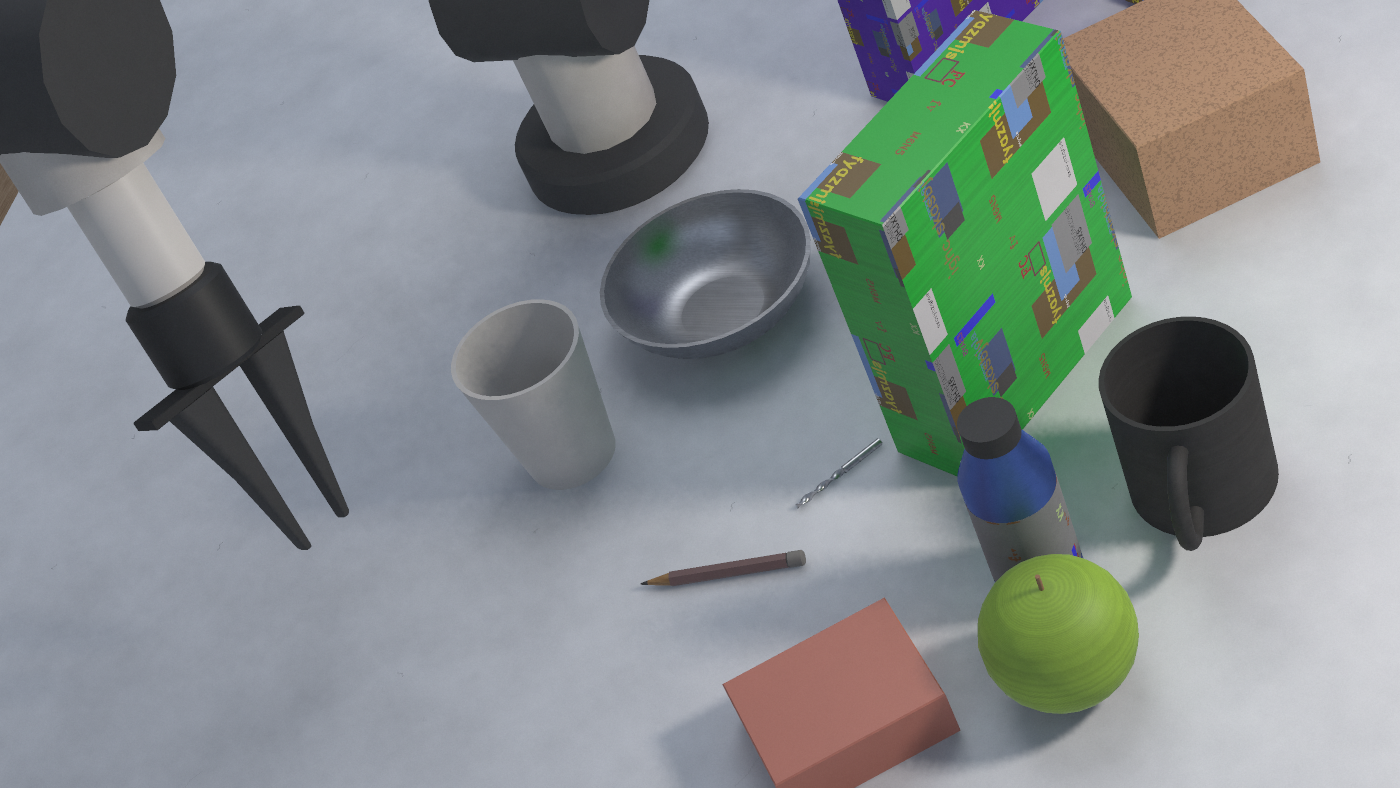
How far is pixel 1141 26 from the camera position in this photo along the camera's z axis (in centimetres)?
136.6

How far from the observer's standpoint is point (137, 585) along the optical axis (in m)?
1.431

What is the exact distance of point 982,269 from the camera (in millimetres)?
1196

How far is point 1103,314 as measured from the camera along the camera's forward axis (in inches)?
51.20

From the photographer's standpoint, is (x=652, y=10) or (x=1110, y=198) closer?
(x=1110, y=198)

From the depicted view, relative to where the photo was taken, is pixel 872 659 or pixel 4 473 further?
pixel 4 473

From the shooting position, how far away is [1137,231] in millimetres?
1355

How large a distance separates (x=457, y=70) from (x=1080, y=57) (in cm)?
54.7

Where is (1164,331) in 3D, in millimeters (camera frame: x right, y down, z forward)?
(246, -33, 1181)

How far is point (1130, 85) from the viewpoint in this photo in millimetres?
1332

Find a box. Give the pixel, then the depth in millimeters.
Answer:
(1191, 107), 1302 millimeters

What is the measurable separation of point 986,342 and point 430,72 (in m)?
0.660

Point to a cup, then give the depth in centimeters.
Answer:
[548, 412], 130.6 centimeters

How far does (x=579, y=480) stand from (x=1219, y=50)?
461 millimetres

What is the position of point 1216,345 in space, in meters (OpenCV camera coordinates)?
(0.272, -0.026, 1.177)

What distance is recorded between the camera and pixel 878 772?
1145 mm

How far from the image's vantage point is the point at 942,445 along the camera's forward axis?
125.1 centimetres

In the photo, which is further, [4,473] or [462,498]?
[4,473]

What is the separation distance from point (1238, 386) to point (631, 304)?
0.412 metres
